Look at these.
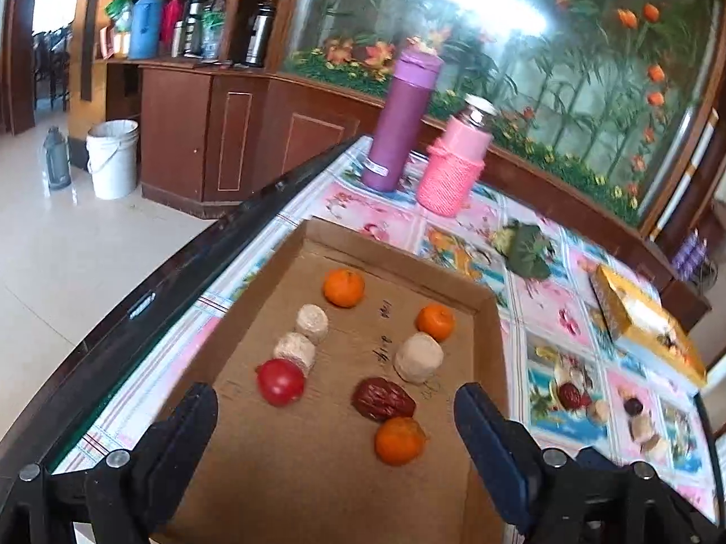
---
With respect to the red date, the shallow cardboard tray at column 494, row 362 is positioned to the right in the frame.
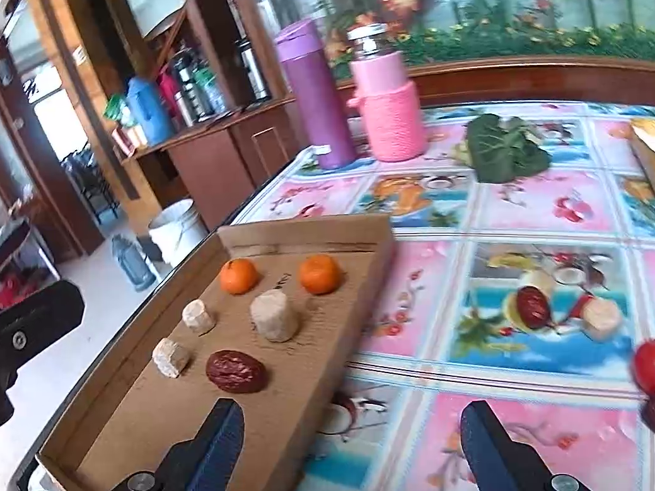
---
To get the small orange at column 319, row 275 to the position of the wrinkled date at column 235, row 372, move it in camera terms 5 cm to the left, 7 cm down and 6 cm back.
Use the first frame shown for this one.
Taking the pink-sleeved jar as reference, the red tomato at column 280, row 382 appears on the left side in the photo.
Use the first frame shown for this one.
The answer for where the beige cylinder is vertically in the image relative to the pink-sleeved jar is down.
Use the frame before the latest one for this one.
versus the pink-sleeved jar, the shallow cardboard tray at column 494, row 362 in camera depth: closer
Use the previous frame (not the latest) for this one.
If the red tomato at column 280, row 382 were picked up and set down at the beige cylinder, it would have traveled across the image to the right.
